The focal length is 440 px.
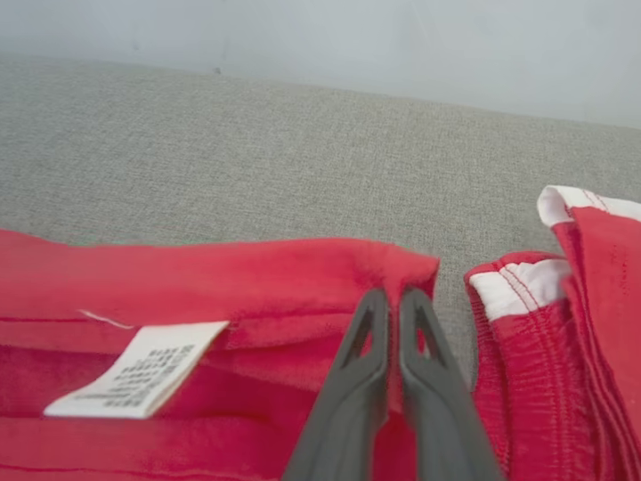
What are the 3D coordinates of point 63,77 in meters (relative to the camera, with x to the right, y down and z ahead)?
(-0.171, -0.110, 0.332)

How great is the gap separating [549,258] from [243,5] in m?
0.410

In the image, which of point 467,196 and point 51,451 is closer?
point 51,451

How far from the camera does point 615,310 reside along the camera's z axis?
0.117m

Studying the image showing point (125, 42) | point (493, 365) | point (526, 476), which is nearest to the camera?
point (526, 476)

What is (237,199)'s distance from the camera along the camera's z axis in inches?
9.09

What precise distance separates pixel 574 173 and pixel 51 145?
0.299 meters

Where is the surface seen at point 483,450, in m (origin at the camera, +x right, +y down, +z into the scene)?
(0.023, 0.030, 0.058)

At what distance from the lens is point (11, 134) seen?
0.914 feet

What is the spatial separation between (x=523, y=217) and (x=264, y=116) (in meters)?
0.171

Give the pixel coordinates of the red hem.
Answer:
(338,260)

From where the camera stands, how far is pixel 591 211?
13.3cm

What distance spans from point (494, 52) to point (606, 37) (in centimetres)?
10.3

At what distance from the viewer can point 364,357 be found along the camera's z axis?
0.260ft

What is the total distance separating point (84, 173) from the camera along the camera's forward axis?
9.84 inches

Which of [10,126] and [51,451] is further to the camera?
[10,126]

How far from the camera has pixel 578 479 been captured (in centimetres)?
10.4

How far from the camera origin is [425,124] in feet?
0.929
